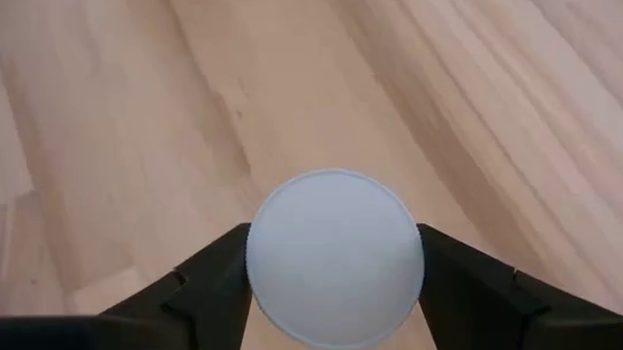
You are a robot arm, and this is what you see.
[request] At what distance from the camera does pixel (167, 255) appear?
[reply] Roughly 9.1 inches.
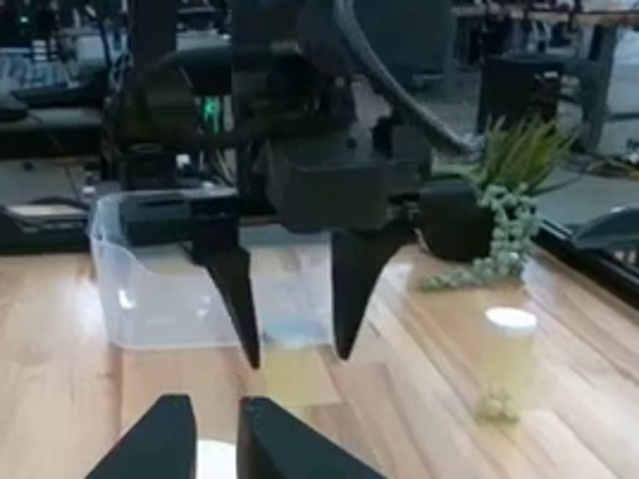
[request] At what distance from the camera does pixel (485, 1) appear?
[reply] Roughly 179.3 inches.
